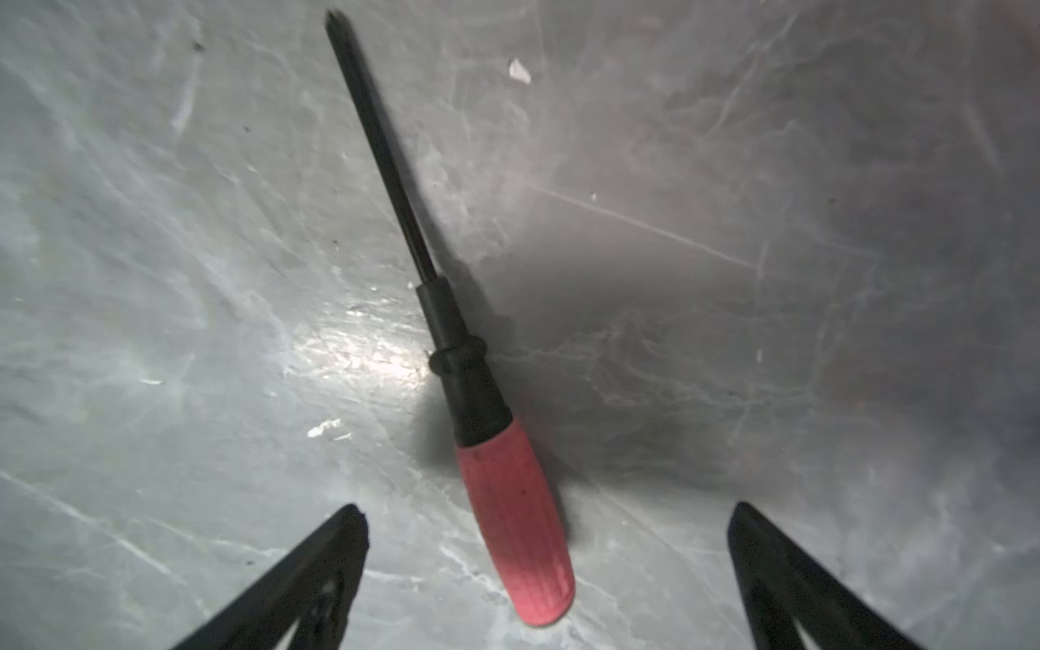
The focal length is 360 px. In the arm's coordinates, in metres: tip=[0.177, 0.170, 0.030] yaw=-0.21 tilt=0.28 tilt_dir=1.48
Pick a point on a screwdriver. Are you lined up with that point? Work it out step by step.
Screwdriver: at (511, 499)
Spot straight below the gripper: (529, 514)
Error right in the picture ≈ -0.006 m
Error up in the picture ≈ 0.005 m
Picture right, in the arm's axes = (cos(yaw), sin(yaw)) = (cos(-0.21), sin(-0.21)) = (0.978, -0.208)
Picture up, in the arm's axes = (-sin(yaw), cos(yaw)) = (0.208, 0.978)
Move = error right · picture right + error up · picture up = -0.006 · (0.978, -0.208) + 0.005 · (0.208, 0.978) = (-0.005, 0.006) m
Target = tip + move = (0.177, 0.170) + (-0.005, 0.006) = (0.172, 0.176) m
Length of the move = √((-0.005)² + 0.006²) = 0.008 m
Lined up (within 0.02 m)? 0.008 < 0.02, so yes
